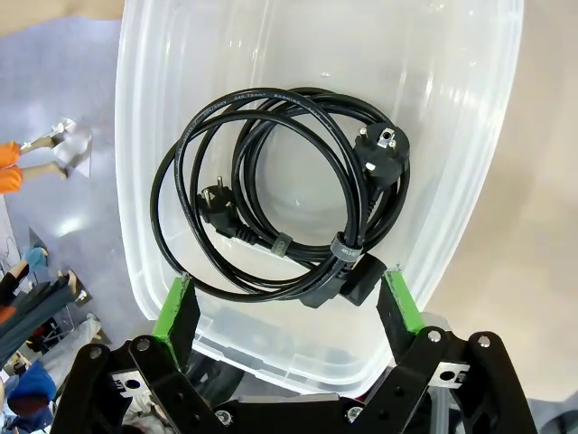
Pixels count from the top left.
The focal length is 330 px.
**Question:** Along the viewing direction, how far away is pixel (77, 344)?
**Answer:** It's 2188 mm away.

**Question:** Tell me how far into the scene pixel (116, 124) sits, measured from the camera.
**Answer:** Pixel (116, 124) sits about 186 mm away.

**Question:** Say the depth of pixel (439, 417).
**Answer:** Pixel (439, 417) sits about 1164 mm away.

